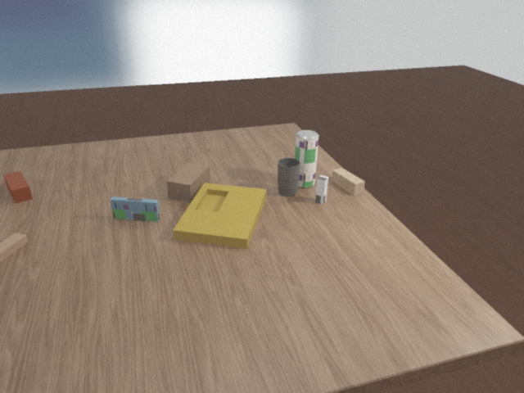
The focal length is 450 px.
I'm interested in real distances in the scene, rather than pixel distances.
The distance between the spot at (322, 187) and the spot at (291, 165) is 10 centimeters.
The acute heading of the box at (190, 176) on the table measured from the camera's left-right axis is 72 deg.
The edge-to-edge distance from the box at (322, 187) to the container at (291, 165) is 5 centimeters.
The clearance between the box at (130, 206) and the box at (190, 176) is 9 centimeters.
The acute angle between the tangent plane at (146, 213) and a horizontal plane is 90 deg.
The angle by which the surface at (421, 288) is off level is 0 deg.
